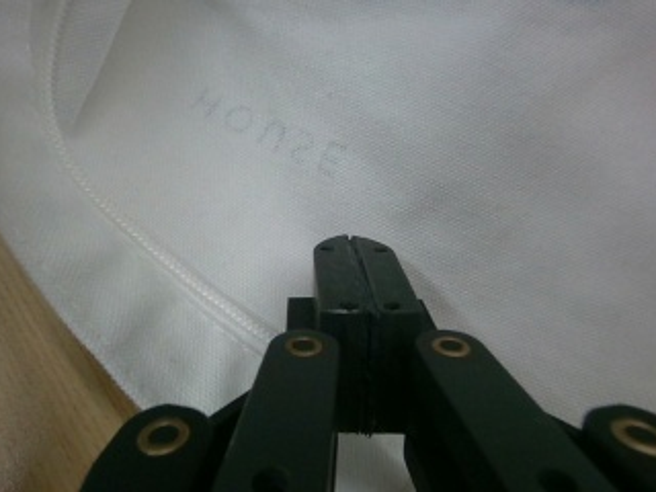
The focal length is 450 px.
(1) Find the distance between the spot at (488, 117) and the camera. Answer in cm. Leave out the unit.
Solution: 13.8
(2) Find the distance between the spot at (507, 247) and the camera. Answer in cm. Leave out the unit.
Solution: 13.3
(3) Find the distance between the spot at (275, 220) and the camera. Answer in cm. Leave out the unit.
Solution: 14.0
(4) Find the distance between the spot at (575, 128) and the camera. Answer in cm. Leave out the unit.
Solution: 13.4
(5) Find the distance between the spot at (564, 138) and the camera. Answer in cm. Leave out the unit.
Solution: 13.4
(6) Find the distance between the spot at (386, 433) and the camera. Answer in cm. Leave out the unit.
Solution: 7.8
